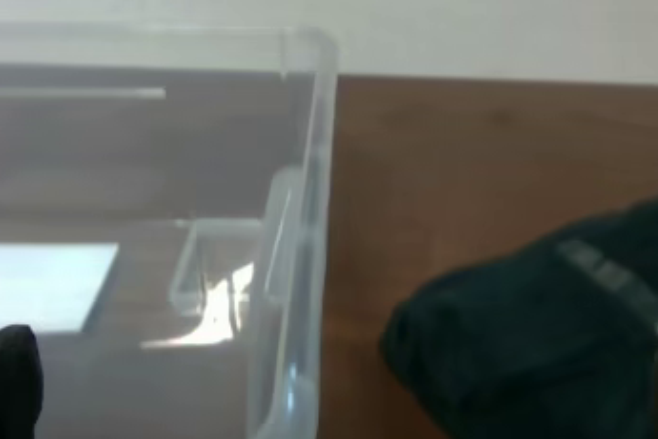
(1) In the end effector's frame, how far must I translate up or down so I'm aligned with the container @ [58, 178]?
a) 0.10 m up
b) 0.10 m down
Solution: b
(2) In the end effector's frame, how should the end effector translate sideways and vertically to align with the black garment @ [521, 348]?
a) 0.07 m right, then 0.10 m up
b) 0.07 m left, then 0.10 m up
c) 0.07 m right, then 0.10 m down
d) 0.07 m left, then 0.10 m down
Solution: c
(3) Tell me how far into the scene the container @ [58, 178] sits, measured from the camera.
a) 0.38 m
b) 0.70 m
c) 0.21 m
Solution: a
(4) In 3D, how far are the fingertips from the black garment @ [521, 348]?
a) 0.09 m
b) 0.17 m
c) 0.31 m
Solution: b
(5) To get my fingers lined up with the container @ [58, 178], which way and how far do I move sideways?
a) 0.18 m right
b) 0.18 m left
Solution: b
